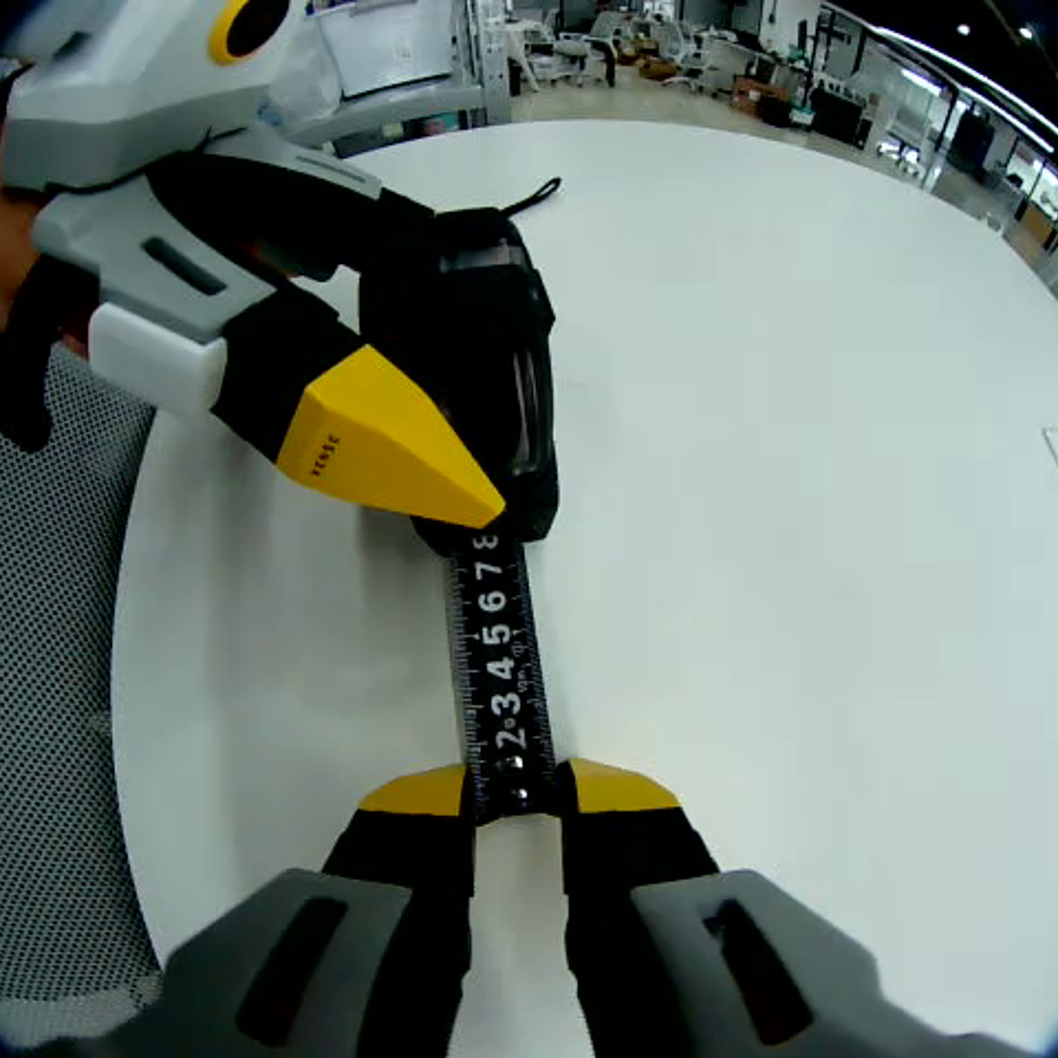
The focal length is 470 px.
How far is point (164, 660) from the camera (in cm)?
14.2
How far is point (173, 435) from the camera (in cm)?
18.6
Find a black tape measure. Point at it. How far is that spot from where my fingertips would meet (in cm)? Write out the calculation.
Where the fingertips would meet: at (535, 757), depth ≈ 12.5 cm
Black tape measure: at (499, 682), depth ≈ 11.9 cm
Forward = object depth − fingertip depth = 11.9 − 12.5 = -0.6 cm
Right of the fingertips ≈ -1.0 cm
Down from the fingertips ≈ -2.5 cm
Total distance = √(forward² + right² + down²) = √((-0.6)² + (-1.0)² + (-2.5)²) = 2.8 cm
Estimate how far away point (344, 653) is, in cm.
14.1
